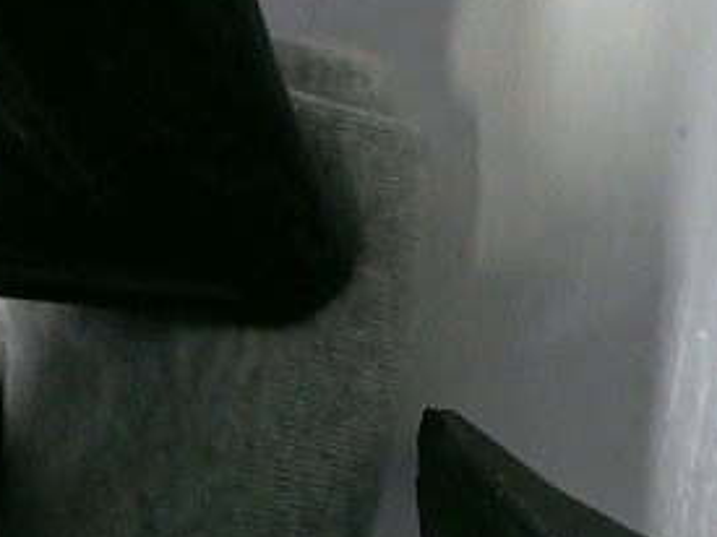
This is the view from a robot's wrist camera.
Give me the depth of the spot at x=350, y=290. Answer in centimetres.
Approximately 12.6 cm.
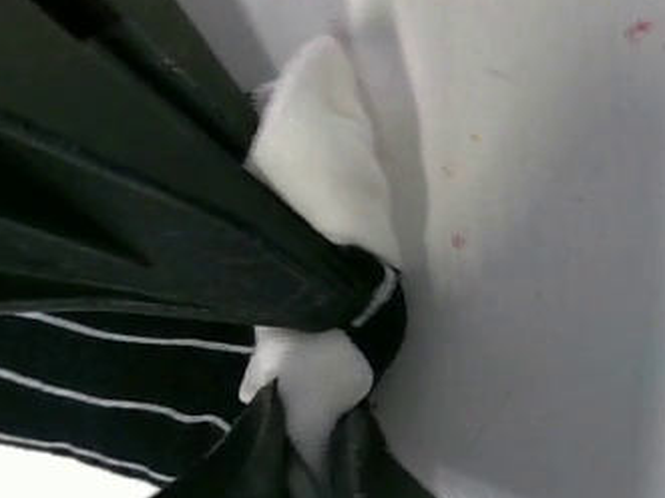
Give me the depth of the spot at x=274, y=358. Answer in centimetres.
Approximately 13.8 cm.
